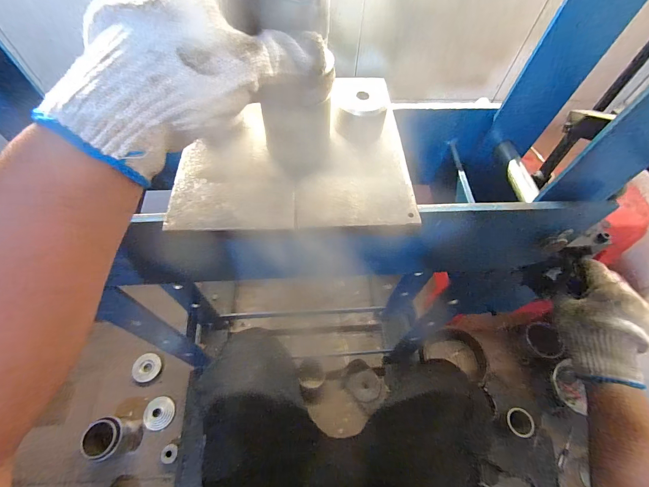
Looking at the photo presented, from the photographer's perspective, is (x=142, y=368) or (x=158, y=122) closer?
(x=158, y=122)

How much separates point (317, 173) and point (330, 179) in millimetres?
14

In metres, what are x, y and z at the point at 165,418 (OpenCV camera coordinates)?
(-0.412, 0.454, 0.799)

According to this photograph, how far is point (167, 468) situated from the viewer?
735 mm

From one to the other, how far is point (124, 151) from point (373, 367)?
2.608 feet

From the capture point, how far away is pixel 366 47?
24.31 inches

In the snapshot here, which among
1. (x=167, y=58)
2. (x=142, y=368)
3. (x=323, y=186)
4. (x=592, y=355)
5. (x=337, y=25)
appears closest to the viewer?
(x=167, y=58)

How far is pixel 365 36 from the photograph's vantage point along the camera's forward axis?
1.977 feet

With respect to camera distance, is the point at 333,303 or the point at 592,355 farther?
the point at 333,303

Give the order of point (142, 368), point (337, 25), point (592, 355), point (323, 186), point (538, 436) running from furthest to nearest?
point (142, 368) > point (538, 436) > point (337, 25) > point (592, 355) > point (323, 186)

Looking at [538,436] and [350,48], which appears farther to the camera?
[538,436]

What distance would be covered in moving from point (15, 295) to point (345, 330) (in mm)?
859

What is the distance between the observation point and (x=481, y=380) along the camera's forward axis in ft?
2.646

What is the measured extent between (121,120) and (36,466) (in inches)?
40.75

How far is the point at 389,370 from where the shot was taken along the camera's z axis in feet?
2.610

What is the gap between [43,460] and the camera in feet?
2.459

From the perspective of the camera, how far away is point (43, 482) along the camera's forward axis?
2.267ft

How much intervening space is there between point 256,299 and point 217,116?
2.893 feet

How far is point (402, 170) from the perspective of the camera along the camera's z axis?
274 mm

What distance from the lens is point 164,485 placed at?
0.750m

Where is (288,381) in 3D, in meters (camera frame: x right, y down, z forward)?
(-0.076, 0.291, 0.651)

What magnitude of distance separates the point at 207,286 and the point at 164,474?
18.54 inches

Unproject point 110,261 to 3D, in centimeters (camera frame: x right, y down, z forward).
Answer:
(-13.1, 1.1, 18.9)
